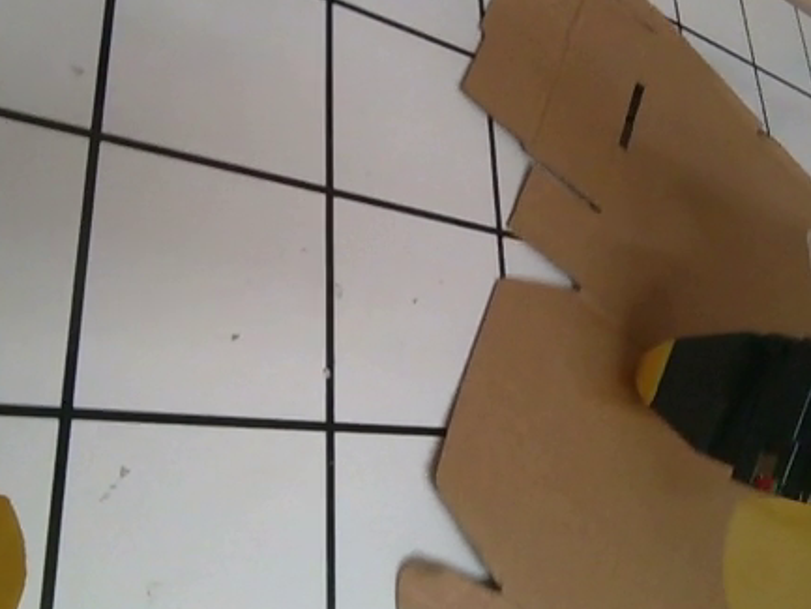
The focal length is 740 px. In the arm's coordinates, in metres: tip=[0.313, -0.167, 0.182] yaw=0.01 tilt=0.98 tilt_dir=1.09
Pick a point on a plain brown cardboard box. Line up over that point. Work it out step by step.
Plain brown cardboard box: pixel (678, 216)
Going straight down, the gripper lands at: (47, 537)
Error right in the image: about 0.351 m
Error up in the image: about 0.192 m
Image right, in the arm's axes = (cos(yaw), sin(yaw)) = (cos(0.01), sin(0.01)) = (1.000, 0.010)
Image up, in the arm's axes = (-sin(yaw), cos(yaw)) = (-0.010, 1.000)
Move = error right * image right + error up * image up = 0.351 * (1.000, 0.010) + 0.192 * (-0.010, 1.000) = (0.349, 0.196) m
New position = tip + move = (0.313, -0.167) + (0.349, 0.196) = (0.662, 0.029) m
Length of the move = sqrt(0.349^2 + 0.196^2) = 0.400 m
Already lined up (within 0.02 m)? 0.400 >= 0.02, so no
